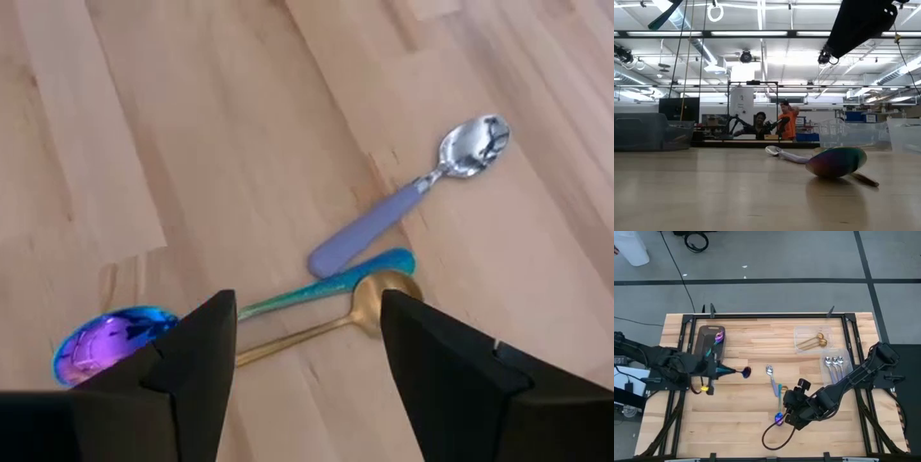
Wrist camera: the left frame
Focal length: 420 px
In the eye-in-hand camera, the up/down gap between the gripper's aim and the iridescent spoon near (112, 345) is 6.5 cm down.
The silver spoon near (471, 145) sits 21.0 cm from the gripper's fingertips.
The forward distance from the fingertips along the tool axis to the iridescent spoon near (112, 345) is 7.2 cm.
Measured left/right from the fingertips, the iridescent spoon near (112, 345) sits 8.9 cm left.
